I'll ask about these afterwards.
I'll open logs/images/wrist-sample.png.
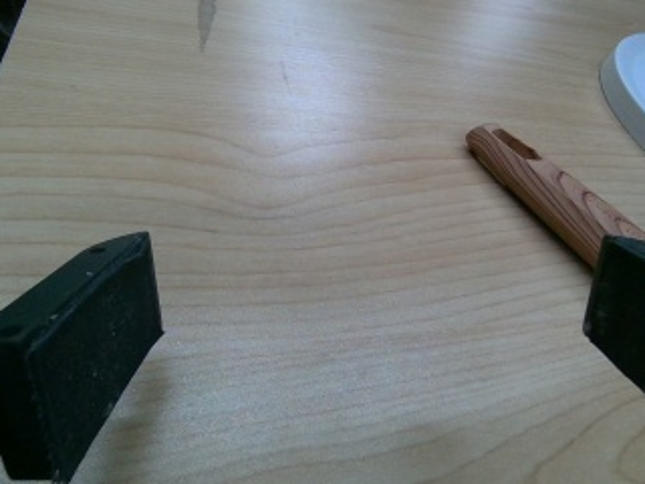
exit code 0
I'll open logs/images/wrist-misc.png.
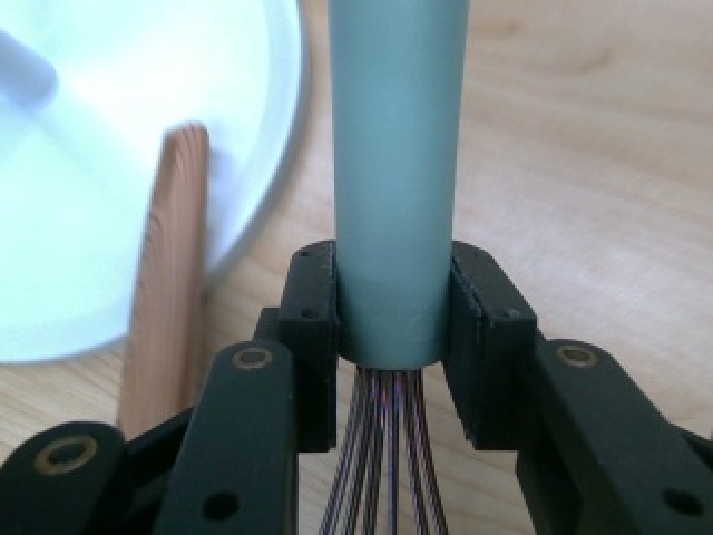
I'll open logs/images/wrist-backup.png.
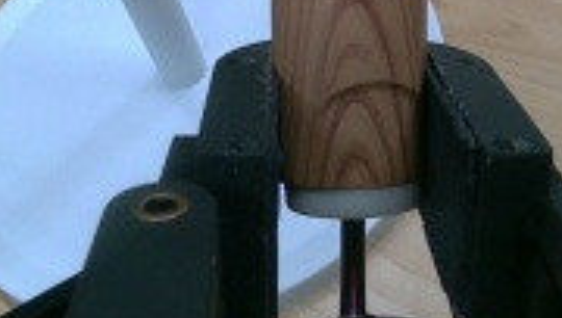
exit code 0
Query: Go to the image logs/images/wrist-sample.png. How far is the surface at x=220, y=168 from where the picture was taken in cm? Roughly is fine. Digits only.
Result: 15
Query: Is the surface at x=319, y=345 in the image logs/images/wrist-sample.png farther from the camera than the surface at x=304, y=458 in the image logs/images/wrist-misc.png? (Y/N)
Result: N.
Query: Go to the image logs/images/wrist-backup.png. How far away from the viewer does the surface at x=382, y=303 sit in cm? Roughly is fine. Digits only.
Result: 22
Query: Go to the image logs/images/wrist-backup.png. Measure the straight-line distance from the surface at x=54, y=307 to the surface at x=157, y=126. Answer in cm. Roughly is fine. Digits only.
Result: 20
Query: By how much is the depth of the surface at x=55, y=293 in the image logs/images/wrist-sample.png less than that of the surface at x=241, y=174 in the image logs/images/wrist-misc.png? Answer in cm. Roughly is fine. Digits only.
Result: 10
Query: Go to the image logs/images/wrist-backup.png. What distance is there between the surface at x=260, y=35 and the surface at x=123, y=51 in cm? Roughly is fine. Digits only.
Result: 6
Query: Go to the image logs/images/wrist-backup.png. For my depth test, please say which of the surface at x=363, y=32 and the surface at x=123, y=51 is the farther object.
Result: surface at x=123, y=51
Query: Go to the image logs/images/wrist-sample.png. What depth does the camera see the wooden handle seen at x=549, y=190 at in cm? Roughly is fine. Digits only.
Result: 16
